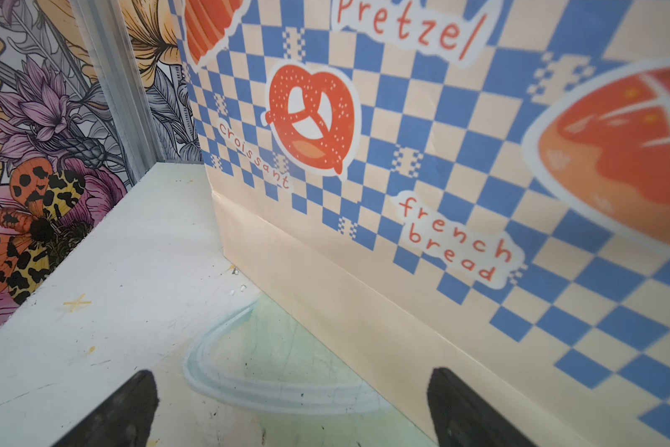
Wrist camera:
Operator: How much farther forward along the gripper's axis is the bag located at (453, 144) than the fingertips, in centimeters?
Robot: About 4.0 cm, forward only.
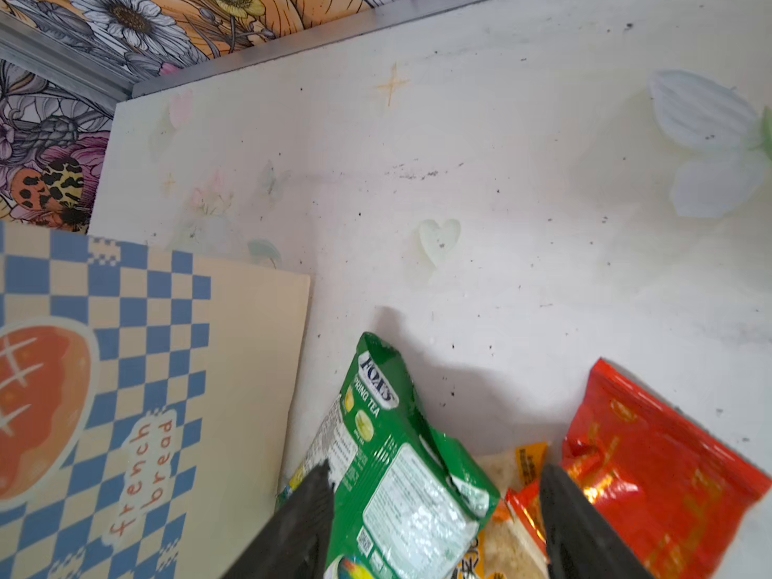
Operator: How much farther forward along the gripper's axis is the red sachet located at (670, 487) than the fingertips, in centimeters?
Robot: About 4.1 cm, forward only.
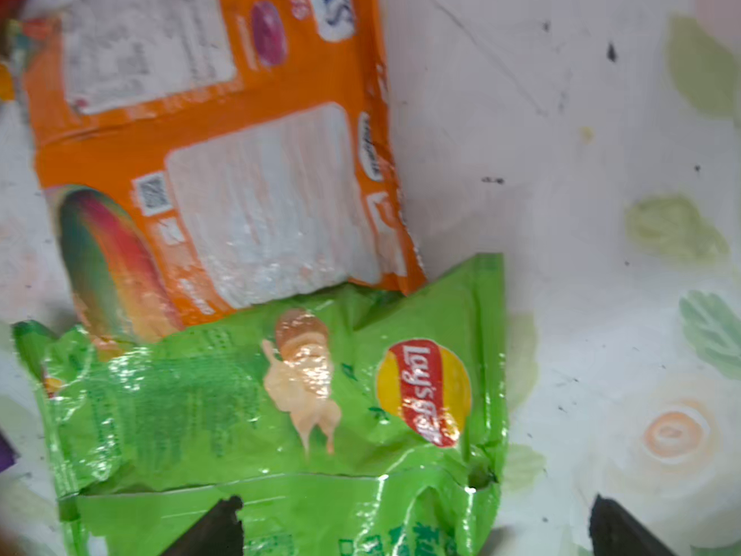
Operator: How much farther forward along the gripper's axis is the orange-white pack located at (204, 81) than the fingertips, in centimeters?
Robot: About 8.2 cm, forward only.
